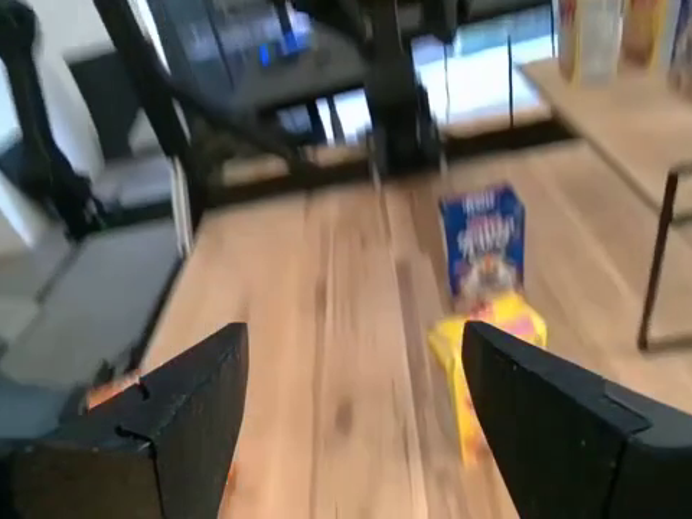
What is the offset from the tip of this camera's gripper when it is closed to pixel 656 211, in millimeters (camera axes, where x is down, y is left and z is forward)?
(-55, -228, 252)

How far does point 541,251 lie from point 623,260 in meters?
0.082

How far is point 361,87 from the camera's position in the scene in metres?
1.061

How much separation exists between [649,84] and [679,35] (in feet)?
0.165

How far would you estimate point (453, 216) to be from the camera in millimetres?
441

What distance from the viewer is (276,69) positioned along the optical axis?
1.226m

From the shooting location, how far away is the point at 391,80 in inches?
26.73

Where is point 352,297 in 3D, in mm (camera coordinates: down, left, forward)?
(46, -7, 567)

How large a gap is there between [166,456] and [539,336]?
0.999ft

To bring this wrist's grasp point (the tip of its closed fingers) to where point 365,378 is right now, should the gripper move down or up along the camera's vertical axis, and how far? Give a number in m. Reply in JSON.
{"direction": "down", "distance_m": 0.100}

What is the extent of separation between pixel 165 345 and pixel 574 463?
1.870 feet

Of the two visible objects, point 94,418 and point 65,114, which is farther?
point 65,114

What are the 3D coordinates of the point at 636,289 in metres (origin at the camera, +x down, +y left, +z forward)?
(0.030, -0.292, 0.486)

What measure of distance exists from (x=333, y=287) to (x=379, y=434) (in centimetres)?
21.4

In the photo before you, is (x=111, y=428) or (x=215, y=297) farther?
(x=215, y=297)

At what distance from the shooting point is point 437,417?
1.375 feet

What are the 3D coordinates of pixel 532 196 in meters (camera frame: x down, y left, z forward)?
(-0.085, -0.252, 0.650)

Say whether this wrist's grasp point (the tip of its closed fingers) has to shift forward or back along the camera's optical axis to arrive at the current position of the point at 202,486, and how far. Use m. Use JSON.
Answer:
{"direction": "back", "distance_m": 0.034}

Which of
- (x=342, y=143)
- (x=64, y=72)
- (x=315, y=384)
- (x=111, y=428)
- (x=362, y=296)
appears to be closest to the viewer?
(x=111, y=428)

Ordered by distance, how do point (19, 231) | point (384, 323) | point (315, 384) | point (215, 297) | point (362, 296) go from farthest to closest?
point (19, 231) > point (215, 297) > point (362, 296) > point (384, 323) > point (315, 384)

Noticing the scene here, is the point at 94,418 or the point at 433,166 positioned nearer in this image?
the point at 94,418

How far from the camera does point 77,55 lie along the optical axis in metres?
3.148

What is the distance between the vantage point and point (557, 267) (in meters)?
0.534

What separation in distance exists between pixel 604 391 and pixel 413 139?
0.709m

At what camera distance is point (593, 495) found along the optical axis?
0.215 feet

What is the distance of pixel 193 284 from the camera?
65.9 cm

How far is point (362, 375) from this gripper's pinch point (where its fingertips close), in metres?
0.377
